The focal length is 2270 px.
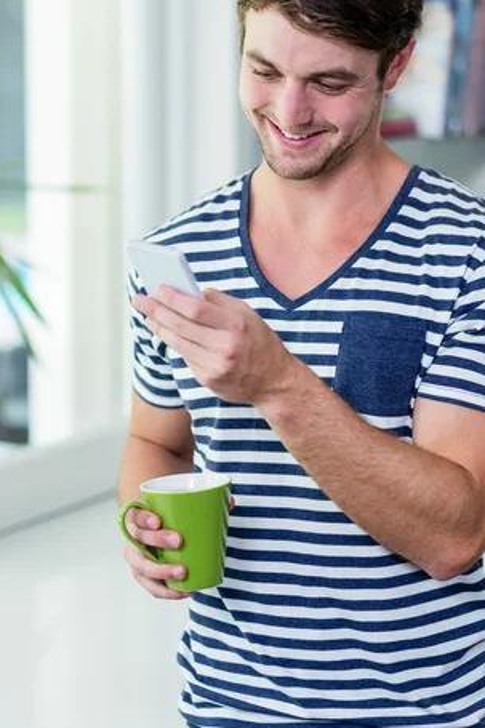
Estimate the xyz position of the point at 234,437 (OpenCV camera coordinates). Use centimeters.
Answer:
(-1, 6, 198)

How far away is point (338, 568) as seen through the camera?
1.92m

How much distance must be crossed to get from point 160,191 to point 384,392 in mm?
1904

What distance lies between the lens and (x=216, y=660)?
2021 millimetres

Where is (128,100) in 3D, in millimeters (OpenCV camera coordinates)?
(-186, -432, 3707)

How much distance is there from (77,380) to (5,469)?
0.40 m

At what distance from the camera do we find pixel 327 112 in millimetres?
1861

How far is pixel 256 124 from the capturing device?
1.92 meters

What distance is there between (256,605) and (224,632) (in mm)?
61

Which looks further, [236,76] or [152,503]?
[236,76]

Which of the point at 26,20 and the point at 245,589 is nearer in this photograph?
the point at 245,589

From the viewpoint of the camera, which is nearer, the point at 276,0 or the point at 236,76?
the point at 276,0

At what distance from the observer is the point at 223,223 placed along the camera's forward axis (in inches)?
81.6

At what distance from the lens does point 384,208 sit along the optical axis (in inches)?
78.1

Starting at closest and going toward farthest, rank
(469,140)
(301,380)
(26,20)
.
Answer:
1. (301,380)
2. (26,20)
3. (469,140)

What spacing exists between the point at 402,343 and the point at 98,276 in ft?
6.05

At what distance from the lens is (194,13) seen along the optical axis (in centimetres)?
374

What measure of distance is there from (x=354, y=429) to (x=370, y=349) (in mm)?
161

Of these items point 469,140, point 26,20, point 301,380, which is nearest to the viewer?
point 301,380

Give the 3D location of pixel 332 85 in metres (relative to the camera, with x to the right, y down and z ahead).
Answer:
(0.07, -0.23, 1.86)

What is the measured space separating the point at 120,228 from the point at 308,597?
1.86 meters

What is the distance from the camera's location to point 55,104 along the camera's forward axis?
11.6ft

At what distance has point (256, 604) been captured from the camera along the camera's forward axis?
198 centimetres
